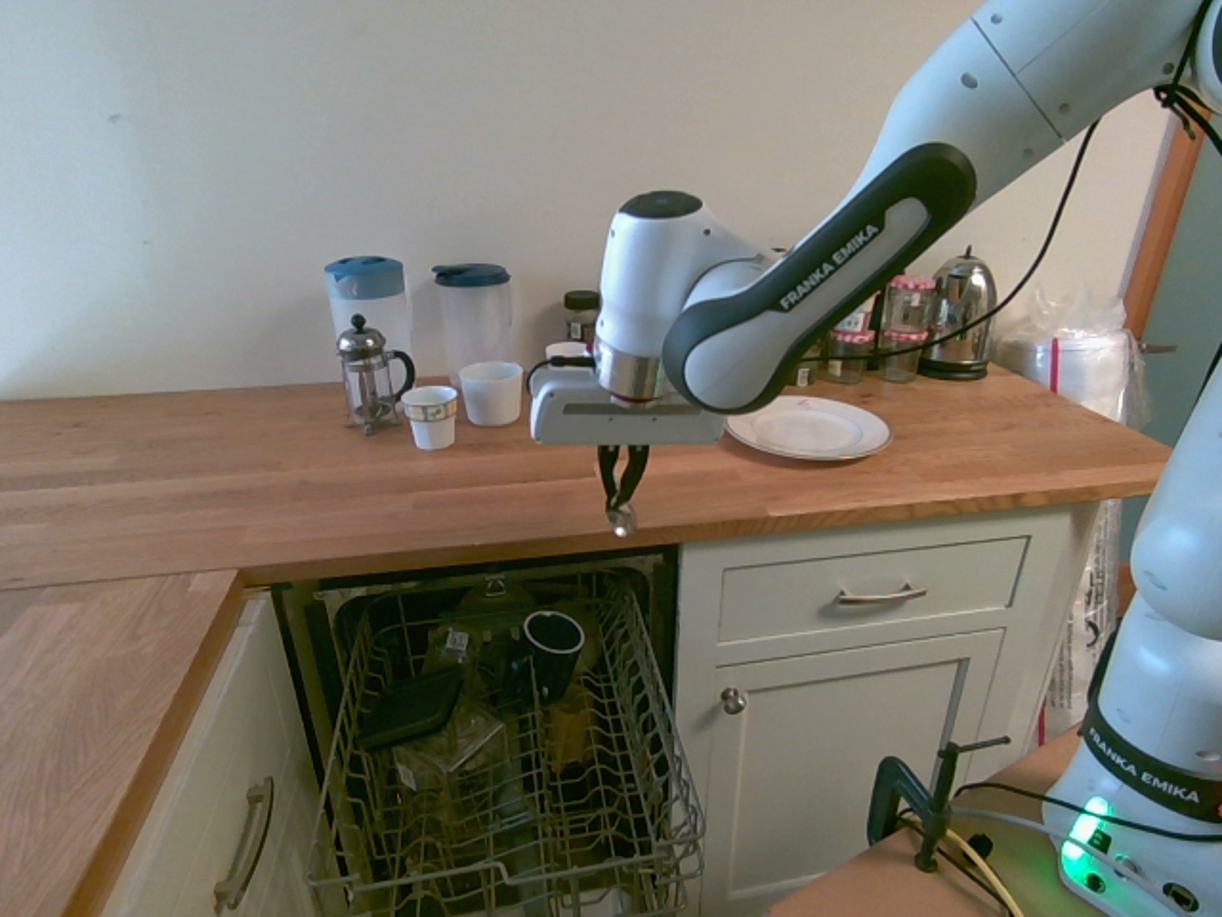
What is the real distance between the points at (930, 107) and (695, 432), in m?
0.38
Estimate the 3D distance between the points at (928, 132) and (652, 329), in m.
0.27
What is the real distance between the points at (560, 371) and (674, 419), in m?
0.13
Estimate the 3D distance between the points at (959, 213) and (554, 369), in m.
0.38
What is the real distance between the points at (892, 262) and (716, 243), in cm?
16.2
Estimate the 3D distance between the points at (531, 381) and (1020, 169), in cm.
44.1
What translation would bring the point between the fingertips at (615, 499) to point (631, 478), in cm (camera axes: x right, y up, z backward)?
1.7, 2.5, 3.3
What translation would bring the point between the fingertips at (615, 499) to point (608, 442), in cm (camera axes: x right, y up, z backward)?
-0.8, 6.3, 7.8
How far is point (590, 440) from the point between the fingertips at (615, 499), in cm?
10.9
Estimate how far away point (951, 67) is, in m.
0.51
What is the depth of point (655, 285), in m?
0.65
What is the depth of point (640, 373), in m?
0.71
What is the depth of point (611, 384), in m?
0.73
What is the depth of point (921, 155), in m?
0.51
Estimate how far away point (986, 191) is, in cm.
52.7
